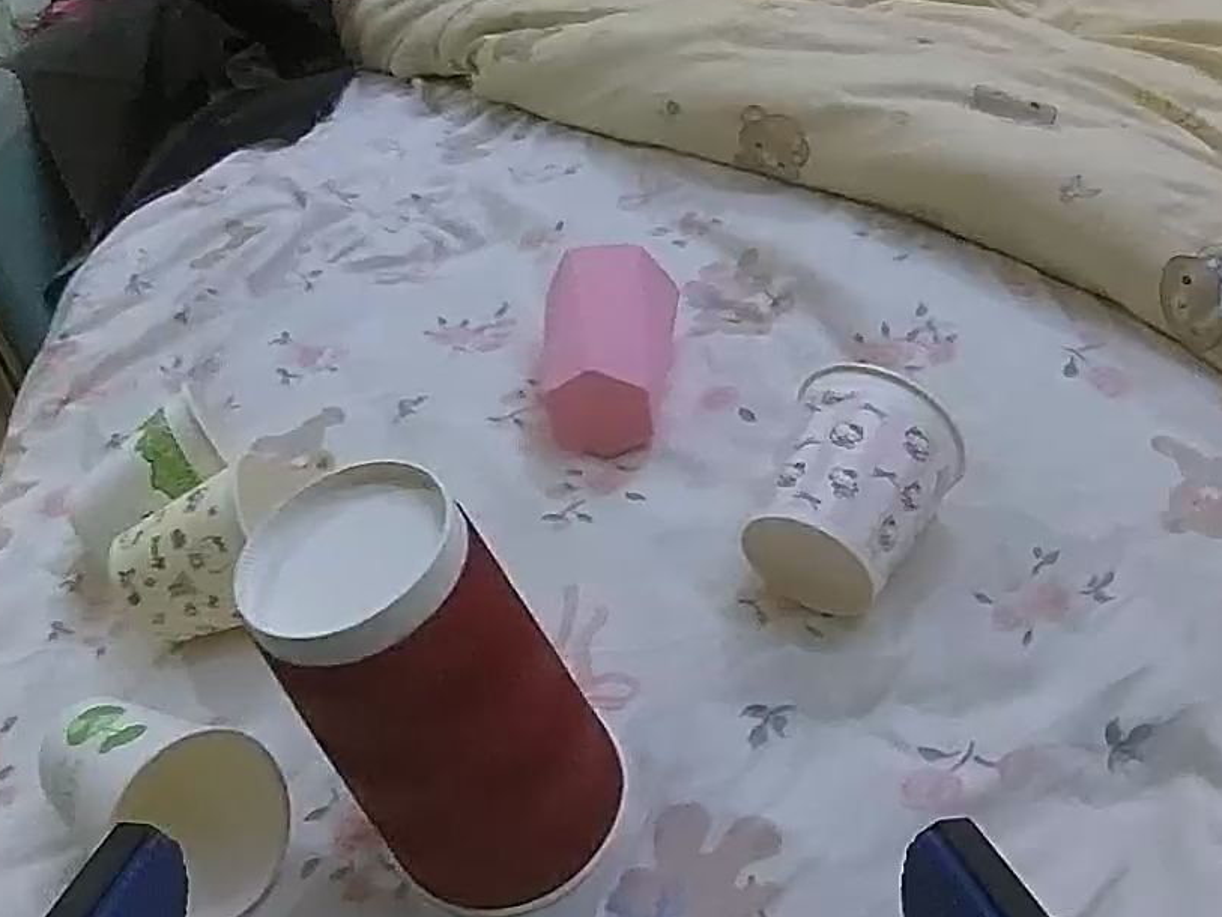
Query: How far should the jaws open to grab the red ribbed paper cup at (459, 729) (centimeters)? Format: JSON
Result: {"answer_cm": 6.5}
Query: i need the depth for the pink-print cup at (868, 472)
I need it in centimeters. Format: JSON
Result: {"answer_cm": 30.3}
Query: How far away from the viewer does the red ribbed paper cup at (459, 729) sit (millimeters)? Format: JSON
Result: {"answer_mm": 231}
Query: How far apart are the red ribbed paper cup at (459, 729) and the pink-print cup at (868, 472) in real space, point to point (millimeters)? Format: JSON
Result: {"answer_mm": 168}
